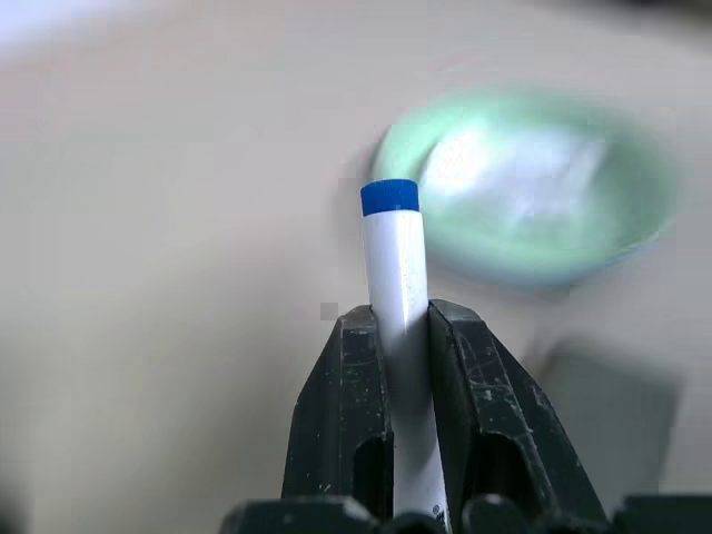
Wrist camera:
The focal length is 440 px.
Q: camera to pixel (463,146) distance pls
A. 12.9 in
B. 6.0 in
A: A.
Q: camera to pixel (573,229) distance pls
A. 2.8 in
B. 11.0 in
C. 22.1 in
D. 5.5 in
A: B.
Q: camera to pixel (642,170) distance pls
A. 11.8 in
B. 22.0 in
A: A.
Q: camera to pixel (609,170) distance pls
A. 6.1 in
B. 12.1 in
A: B.
Q: camera to pixel (541,204) distance pls
A. 26.6 in
B. 17.6 in
C. 11.6 in
D. 7.6 in
A: C.
Q: camera to pixel (386,317) distance pls
A. 1.1 in
B. 3.7 in
C. 2.5 in
D. 1.7 in
A: B.
Q: distance from camera to pixel (549,361)?
A. 9.3 in
B. 17.7 in
A: A.
